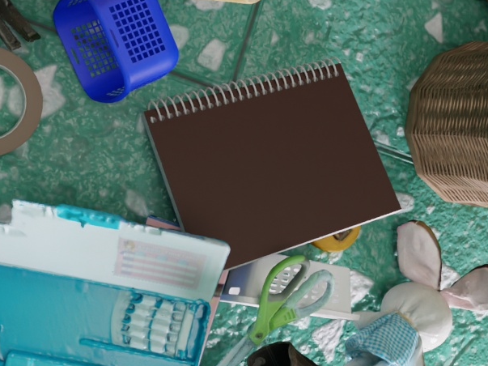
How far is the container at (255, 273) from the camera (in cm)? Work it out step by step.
Opposite edges: (227, 275), (351, 295)
Physical size ≈ 12.2 cm
Size in the image = √((351 - 227)² + (295 - 275)²) = 126 px
Focal length ≈ 740 px
Distance = focal length · physical size / size in the image = 740 · 12.2 / 126 = 71.7 cm
